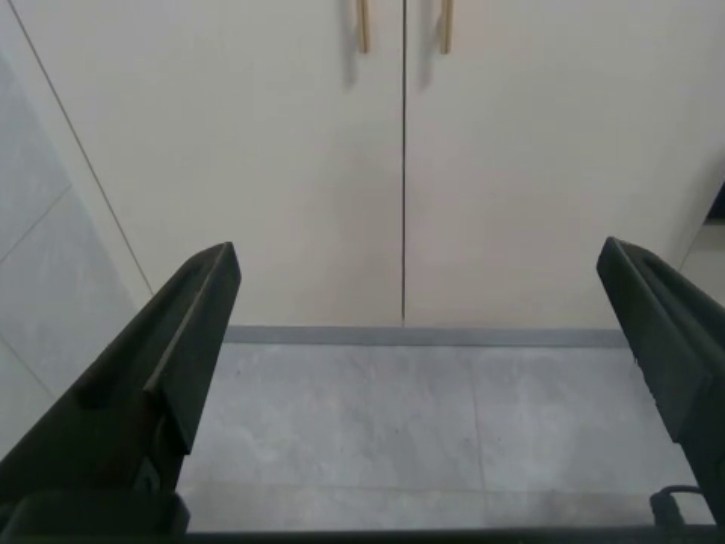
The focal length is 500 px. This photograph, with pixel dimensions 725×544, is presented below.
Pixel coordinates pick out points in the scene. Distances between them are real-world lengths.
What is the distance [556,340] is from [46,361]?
786 millimetres

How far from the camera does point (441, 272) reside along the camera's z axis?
72.5 centimetres

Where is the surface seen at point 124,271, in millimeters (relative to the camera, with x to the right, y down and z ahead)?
(-361, -1, 756)

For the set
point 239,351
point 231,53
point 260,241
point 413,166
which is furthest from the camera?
point 239,351

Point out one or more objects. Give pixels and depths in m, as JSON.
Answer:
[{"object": "grey double cupboard doors", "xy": [402, 151], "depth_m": 0.596}]

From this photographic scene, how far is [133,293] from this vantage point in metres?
0.79

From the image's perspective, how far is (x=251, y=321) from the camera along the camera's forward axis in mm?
818

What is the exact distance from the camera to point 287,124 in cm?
58.2

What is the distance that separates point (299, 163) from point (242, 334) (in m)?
0.41

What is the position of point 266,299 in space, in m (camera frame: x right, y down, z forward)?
(-0.151, 0.045, 0.784)

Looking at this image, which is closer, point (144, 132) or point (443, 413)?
point (144, 132)

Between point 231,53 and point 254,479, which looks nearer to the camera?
point 231,53

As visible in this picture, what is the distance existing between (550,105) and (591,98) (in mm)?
44

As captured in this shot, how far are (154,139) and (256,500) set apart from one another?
0.52 m

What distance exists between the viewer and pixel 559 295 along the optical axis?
739 mm

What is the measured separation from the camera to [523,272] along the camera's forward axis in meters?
0.71

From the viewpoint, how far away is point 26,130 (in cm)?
58.1

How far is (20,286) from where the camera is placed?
22.75 inches
